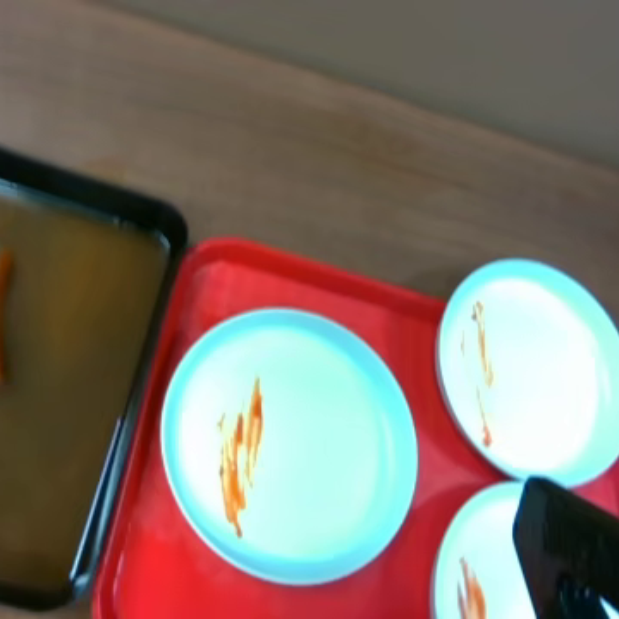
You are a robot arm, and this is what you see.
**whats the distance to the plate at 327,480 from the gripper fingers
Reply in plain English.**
From the fingertips, the distance to the plate at 327,480 comes to 31.6 cm.

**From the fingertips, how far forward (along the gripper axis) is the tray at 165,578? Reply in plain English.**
The along-axis distance from the fingertips to the tray at 165,578 works out to 16.4 cm.

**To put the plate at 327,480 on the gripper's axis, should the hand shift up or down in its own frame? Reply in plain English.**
In the end effector's frame, the vertical direction toward the plate at 327,480 is down.

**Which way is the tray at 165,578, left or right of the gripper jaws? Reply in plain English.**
The tray at 165,578 lies to the gripper's left.

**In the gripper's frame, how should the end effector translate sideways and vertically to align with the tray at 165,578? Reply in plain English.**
The alignment correction needed for the tray at 165,578 in gripper coordinates is 4.4 cm to the left and 22.7 cm down.

